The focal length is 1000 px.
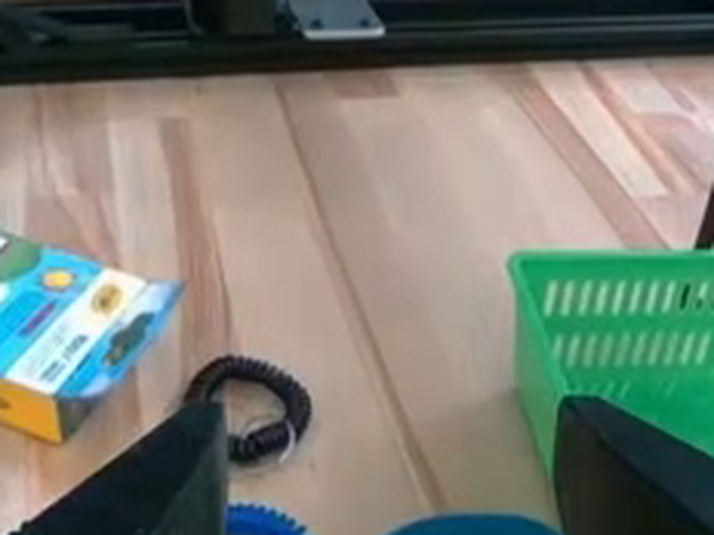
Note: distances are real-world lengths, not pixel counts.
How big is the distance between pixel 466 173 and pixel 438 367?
0.493 feet

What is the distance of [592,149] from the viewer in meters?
0.57

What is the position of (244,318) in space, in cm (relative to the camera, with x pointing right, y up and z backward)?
(-4.9, -2.2, -43.0)

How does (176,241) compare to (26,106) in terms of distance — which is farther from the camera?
(26,106)

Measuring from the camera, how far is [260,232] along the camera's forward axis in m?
0.48

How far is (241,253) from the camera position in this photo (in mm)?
465

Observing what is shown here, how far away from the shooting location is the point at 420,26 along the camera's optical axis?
2.073 feet

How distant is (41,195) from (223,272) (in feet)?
0.35

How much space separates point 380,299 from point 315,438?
0.286 feet

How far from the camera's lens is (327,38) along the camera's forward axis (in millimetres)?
601

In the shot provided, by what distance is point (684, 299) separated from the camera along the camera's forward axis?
406mm

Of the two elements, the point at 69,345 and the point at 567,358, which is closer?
the point at 69,345

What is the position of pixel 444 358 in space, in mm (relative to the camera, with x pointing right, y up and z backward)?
(36, -38, -423)

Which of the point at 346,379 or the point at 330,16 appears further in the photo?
the point at 330,16

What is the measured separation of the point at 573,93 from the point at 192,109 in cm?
23.1

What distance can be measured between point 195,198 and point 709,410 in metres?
0.26

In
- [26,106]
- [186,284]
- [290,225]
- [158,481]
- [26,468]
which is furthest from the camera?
[26,106]

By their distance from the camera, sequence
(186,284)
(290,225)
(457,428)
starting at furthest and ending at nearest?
(290,225) → (186,284) → (457,428)

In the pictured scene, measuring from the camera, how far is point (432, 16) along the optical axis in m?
0.65

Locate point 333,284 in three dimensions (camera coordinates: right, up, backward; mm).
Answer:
(-11, -8, -455)

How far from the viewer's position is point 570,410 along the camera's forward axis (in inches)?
4.09

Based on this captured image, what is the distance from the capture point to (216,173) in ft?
1.69

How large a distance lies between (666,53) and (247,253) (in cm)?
35.0
